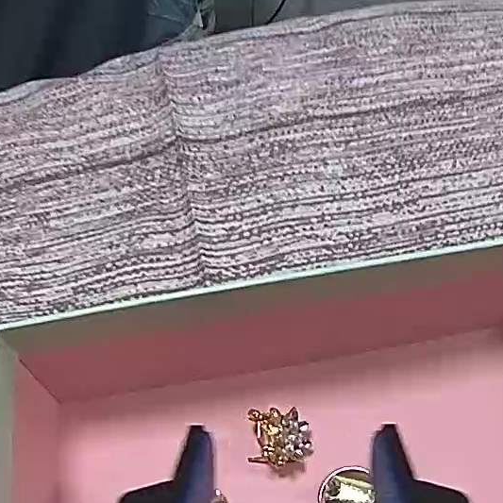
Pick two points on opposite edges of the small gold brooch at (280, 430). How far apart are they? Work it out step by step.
Real size: about 1.7 cm
Edges: (280, 407), (281, 468)
Apparent size = sqrt((281 - 280)^2 + (468 - 407)^2) = 61 px
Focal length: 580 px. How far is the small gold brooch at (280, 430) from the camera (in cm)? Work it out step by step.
Distance = focal length * real size / apparent size = 580 * 1.7 / 61 = 16.2 cm
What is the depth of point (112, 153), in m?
0.240
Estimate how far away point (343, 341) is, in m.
0.170
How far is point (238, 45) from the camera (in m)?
0.286
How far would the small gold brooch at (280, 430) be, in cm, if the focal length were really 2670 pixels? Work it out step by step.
Distance = focal length * real size / apparent size = 2670 * 1.7 / 61 = 74.4 cm
